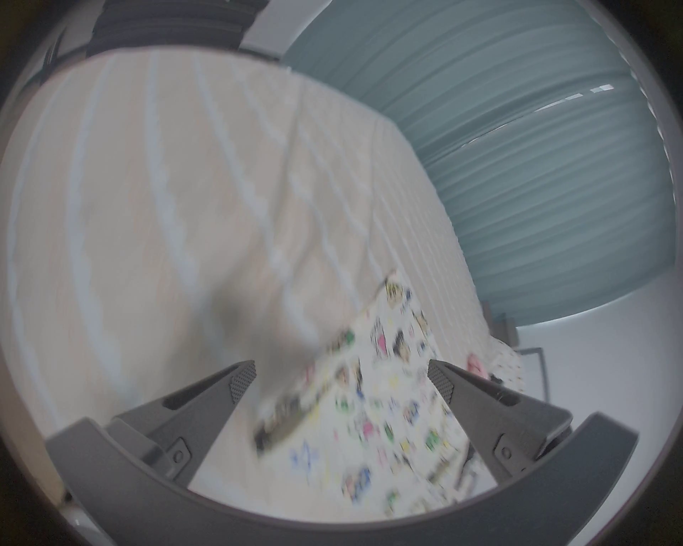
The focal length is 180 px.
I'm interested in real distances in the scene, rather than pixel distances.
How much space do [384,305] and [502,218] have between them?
136.9cm

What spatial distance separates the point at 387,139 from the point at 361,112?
143 mm

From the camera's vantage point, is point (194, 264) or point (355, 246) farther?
point (355, 246)

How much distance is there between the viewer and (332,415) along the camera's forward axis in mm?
143

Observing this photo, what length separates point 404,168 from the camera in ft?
2.043

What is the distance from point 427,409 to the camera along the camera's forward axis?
292 millimetres

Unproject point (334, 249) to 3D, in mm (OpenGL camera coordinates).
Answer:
(-7, 30, -225)

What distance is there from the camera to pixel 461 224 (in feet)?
3.881

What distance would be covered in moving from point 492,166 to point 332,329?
1.421 m

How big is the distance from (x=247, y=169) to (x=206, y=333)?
162 mm

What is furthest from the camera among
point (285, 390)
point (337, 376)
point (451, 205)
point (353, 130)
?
point (451, 205)

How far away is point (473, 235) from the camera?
1178 millimetres

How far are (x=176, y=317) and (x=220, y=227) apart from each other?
78 mm

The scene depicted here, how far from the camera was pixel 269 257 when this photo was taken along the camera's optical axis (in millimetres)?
160

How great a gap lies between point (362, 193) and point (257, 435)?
35.5 centimetres

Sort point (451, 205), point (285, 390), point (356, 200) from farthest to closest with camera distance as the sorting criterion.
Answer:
1. point (451, 205)
2. point (356, 200)
3. point (285, 390)

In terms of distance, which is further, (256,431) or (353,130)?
(353,130)

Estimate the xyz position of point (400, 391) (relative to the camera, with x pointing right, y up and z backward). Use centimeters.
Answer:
(8.9, -17.8, -23.9)

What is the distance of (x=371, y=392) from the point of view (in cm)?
20.2

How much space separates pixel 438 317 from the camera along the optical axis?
0.428 m

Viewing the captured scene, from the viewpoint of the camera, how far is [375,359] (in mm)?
221

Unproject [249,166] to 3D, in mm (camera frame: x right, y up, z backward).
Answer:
(-97, 113, -167)

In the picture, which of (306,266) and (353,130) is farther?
(353,130)
